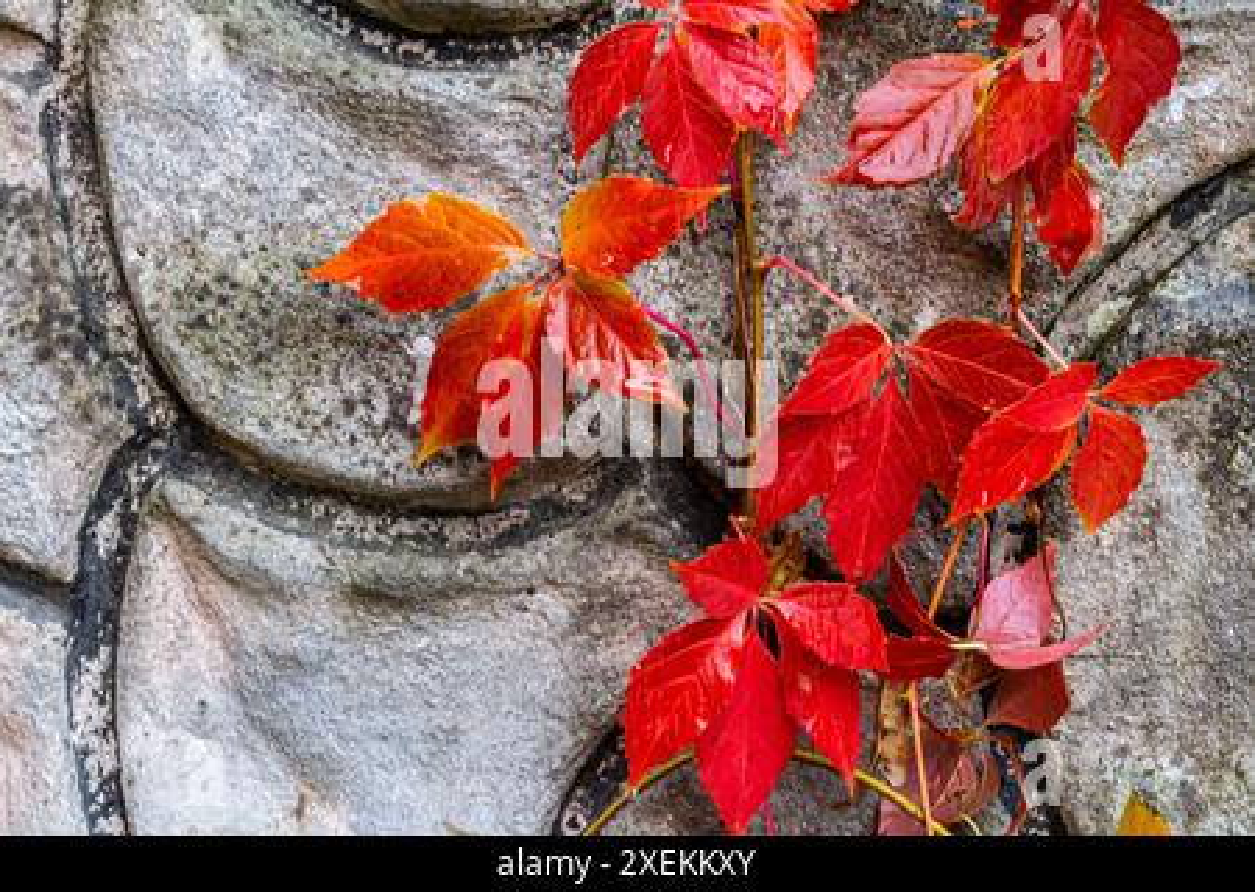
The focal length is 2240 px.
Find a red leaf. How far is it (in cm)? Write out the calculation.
Location: (425, 255)
Edges: (310, 277), (520, 232)
Span in the image = √((520 - 310)² + (277 - 232)²) = 215 px
True span ≈ 7.9 cm
Distance from the camera = focal length · true span / span in the image = 2240 · 7.9 / 215 = 82.3 cm
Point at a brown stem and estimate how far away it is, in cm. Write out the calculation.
Location: (748, 316)
Edges: (746, 132), (751, 531)
Span in the image = √((751 - 746)² + (531 - 132)²) = 399 px
True span ≈ 16.2 cm
Distance from the camera = focal length · true span / span in the image = 2240 · 16.2 / 399 = 90.9 cm
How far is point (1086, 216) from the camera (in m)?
0.878
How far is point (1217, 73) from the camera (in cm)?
89.8
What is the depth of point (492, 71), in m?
0.905
